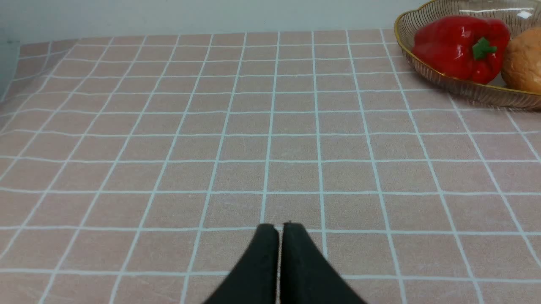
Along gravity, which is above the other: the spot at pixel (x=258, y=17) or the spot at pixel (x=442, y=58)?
The spot at pixel (x=442, y=58).
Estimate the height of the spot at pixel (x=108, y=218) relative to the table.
0.0 cm.
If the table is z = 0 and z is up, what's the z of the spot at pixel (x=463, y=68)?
4.2 cm.
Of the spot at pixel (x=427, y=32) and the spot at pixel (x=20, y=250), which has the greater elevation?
The spot at pixel (x=427, y=32).
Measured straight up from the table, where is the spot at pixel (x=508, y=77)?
2.8 cm.
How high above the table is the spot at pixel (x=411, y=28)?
3.4 cm.
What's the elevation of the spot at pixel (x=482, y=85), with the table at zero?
3.2 cm.
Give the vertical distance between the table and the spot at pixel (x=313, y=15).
2.0 cm.
